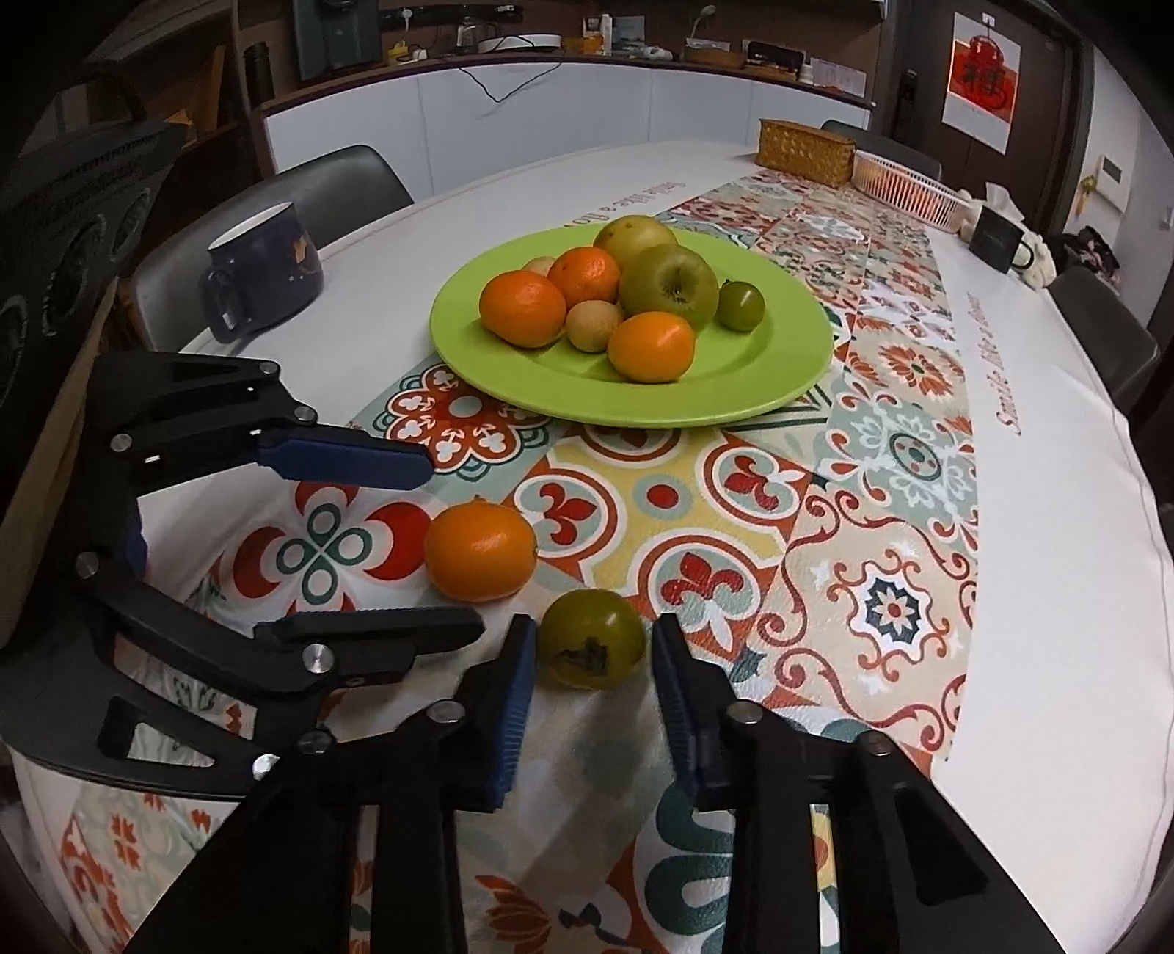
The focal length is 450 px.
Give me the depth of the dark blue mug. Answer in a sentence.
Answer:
That's 0.234 metres.
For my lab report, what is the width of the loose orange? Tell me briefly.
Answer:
Around 0.035 metres across.
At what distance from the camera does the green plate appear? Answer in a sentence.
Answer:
The camera is 0.198 metres from the green plate.
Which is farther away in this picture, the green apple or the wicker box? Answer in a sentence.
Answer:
The wicker box lies farther out.
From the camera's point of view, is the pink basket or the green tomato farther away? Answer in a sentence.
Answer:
I think the pink basket.
